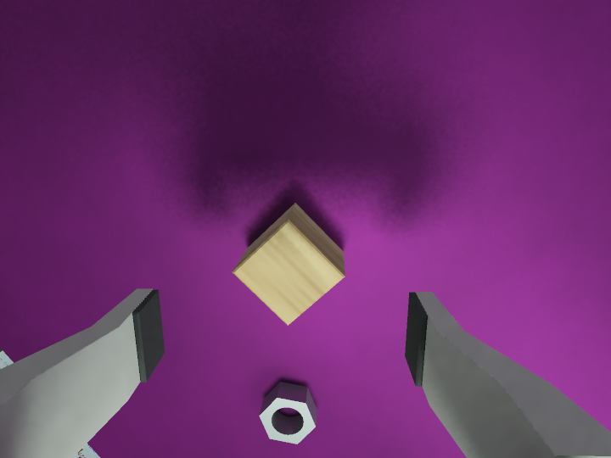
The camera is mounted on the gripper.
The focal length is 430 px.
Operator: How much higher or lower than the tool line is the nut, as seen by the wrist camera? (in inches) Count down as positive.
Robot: 3.9
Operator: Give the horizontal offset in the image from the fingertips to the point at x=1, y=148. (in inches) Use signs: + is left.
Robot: 5.6
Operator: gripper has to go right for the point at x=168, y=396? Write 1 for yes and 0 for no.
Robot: 0
